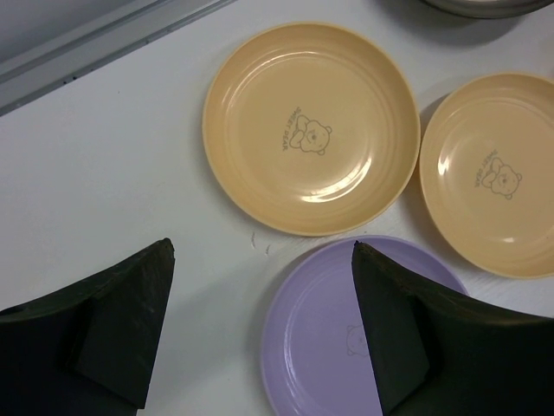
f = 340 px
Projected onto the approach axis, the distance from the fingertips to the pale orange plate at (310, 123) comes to 19 centimetres.
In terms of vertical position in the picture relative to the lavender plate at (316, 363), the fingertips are further up.
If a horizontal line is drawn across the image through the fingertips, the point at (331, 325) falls below it.
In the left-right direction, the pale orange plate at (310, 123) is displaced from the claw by 4 centimetres right.
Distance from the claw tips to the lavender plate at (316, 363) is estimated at 21 centimetres.
